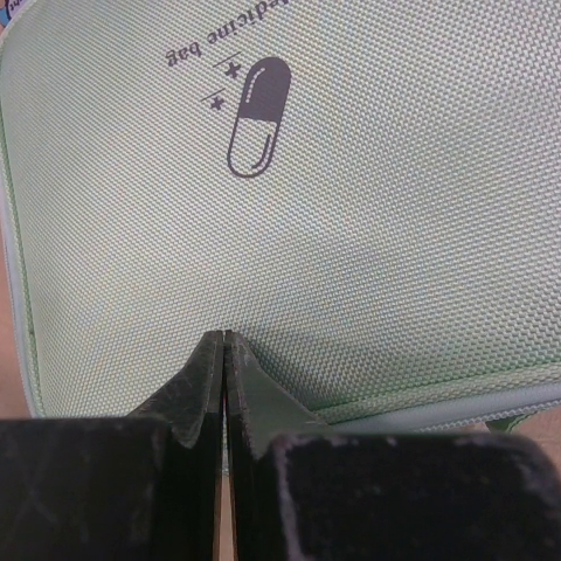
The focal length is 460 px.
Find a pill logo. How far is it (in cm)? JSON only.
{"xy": [262, 102], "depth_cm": 14.7}
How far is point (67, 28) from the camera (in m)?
0.194
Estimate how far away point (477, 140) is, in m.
0.120
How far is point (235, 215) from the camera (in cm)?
15.0
